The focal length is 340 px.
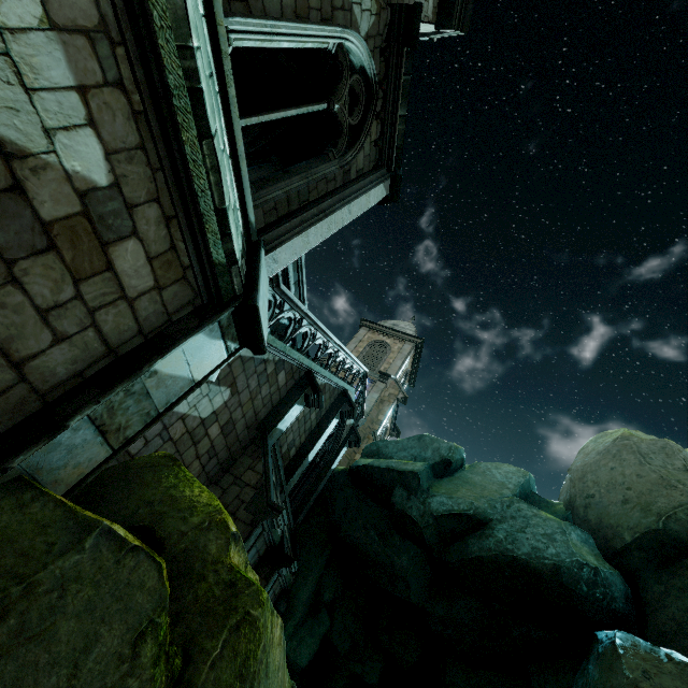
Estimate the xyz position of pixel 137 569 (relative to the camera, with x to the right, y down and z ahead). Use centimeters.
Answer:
(-151, 164, 251)

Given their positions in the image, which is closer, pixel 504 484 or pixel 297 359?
pixel 297 359

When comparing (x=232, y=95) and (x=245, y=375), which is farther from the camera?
(x=245, y=375)

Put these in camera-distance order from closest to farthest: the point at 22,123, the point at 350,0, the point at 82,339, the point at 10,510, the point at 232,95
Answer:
1. the point at 22,123
2. the point at 10,510
3. the point at 82,339
4. the point at 232,95
5. the point at 350,0

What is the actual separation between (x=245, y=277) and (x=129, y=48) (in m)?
2.35

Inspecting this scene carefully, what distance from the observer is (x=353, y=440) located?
1602 centimetres

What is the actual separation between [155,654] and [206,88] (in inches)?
178

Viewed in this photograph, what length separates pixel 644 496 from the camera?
8875 mm

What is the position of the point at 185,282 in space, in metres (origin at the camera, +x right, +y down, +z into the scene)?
(-1.73, -0.68, 3.76)

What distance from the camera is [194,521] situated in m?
3.43

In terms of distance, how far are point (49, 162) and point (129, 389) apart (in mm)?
1875

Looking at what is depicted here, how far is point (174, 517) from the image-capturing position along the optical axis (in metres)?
3.44

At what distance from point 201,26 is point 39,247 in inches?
102

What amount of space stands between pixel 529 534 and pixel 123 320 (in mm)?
11274

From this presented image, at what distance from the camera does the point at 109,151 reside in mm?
2717

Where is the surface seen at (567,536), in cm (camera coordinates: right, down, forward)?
(604, 523, 932)

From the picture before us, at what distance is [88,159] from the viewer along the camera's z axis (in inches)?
103

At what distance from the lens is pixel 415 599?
1084 centimetres

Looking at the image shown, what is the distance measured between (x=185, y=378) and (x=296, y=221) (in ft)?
11.8

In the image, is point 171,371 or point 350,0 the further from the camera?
point 350,0

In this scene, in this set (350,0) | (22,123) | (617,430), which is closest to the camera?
(22,123)

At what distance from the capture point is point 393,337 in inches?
1145

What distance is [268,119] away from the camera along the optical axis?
5102 millimetres
